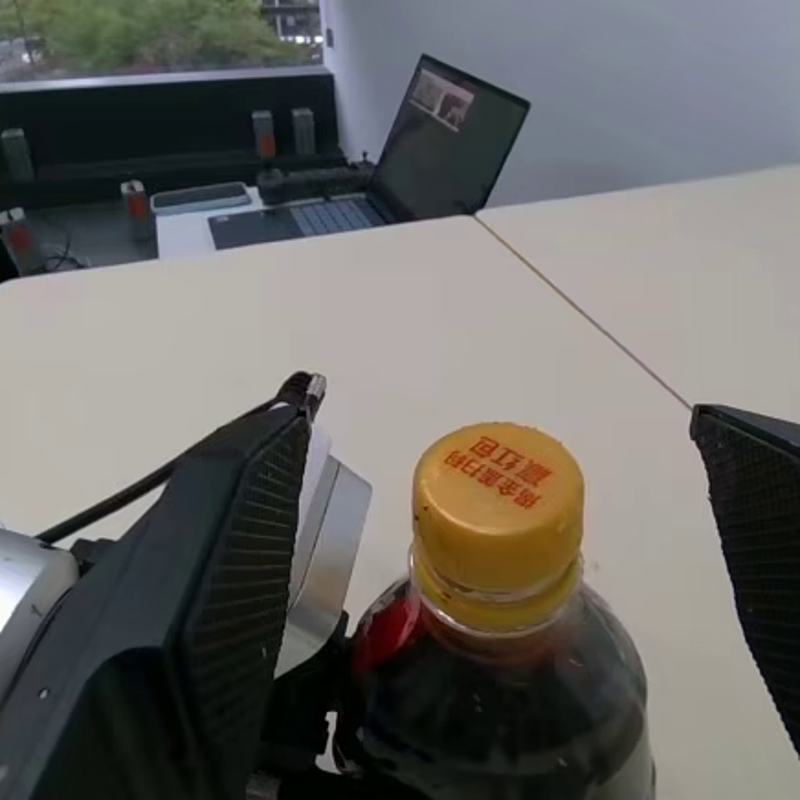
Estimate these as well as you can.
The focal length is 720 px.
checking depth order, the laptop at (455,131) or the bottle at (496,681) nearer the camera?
The bottle.

